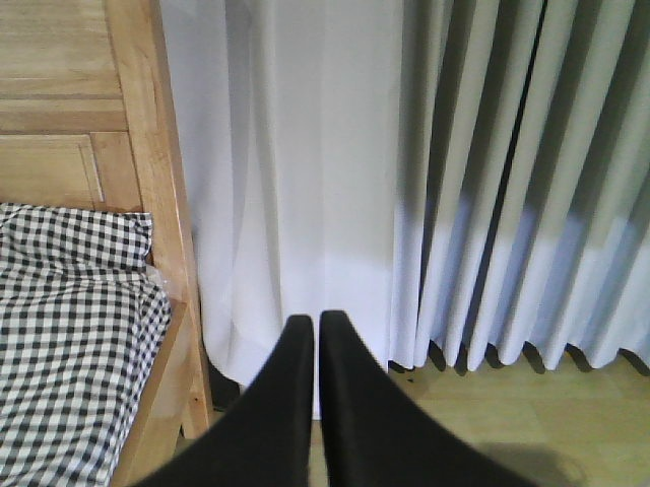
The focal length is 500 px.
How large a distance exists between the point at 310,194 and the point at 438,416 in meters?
0.685

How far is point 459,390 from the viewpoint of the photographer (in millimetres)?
1331

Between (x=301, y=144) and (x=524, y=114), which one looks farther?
(x=524, y=114)

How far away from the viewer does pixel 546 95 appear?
989 mm

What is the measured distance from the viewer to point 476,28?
925 mm

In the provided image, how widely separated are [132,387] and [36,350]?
0.447 feet

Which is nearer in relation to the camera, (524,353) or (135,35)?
(135,35)

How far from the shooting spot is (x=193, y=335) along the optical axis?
40.09 inches

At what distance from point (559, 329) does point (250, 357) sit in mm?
795

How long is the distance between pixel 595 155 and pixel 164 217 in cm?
92.4

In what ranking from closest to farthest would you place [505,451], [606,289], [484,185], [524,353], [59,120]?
[59,120]
[484,185]
[505,451]
[606,289]
[524,353]

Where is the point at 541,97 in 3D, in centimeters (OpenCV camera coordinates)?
(44.0, -24.4, 98.8)

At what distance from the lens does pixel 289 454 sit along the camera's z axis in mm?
65

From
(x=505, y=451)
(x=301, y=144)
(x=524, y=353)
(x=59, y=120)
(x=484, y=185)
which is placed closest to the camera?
(x=59, y=120)

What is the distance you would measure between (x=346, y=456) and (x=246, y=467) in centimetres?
1.3

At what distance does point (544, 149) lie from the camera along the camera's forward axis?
111.2 centimetres

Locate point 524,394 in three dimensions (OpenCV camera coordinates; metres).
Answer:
(0.544, 0.448, 1.323)

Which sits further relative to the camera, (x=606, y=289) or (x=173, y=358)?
(x=606, y=289)

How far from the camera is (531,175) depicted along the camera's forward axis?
3.788 ft

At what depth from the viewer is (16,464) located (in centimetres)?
54.1

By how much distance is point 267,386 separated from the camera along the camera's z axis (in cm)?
8.5

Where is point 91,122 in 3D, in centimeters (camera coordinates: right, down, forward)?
(-36.3, -16.3, 81.8)

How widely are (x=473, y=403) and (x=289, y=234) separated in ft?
2.333
